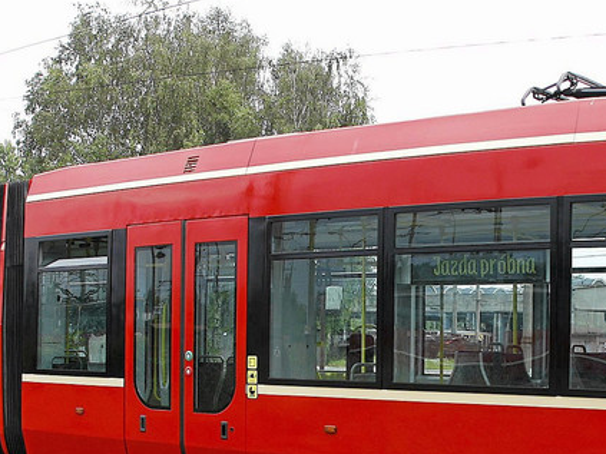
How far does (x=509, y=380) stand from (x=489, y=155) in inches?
63.1

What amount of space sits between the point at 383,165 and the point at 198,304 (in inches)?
88.2

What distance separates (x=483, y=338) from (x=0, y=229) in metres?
6.32

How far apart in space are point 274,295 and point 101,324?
90.1 inches

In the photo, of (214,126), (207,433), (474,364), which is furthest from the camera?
(214,126)

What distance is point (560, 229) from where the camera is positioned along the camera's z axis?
7656 millimetres

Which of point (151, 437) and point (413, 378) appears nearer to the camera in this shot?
point (413, 378)

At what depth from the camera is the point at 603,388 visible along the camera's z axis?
289 inches

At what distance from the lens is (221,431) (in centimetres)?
953

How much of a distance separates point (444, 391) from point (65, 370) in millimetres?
4541

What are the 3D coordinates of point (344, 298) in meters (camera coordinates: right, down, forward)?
(0.32, 0.55, 8.75)

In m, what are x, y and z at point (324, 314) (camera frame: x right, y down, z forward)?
(0.17, 0.68, 8.86)

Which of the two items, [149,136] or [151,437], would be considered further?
[149,136]

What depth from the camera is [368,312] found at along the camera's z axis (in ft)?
28.1

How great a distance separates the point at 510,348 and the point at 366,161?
1.91 metres

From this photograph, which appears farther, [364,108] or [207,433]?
[364,108]

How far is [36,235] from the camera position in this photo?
38.9 ft

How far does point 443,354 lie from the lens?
8.13 meters

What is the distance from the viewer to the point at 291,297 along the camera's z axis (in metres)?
9.12

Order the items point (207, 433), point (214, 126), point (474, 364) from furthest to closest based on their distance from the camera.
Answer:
point (214, 126) > point (207, 433) > point (474, 364)

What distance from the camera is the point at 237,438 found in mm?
9386

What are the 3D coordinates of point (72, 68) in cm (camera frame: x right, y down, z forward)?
(-845, -583, 4386)

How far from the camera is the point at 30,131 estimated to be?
44.2 m
